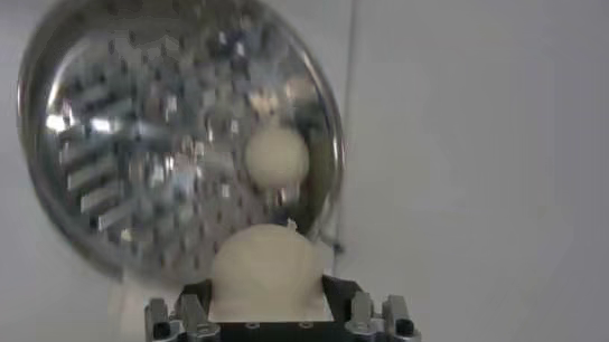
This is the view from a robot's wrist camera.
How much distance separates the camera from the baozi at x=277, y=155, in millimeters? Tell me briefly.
Estimated at 401 millimetres.
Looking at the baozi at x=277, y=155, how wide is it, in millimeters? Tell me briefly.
Probably around 69 millimetres.
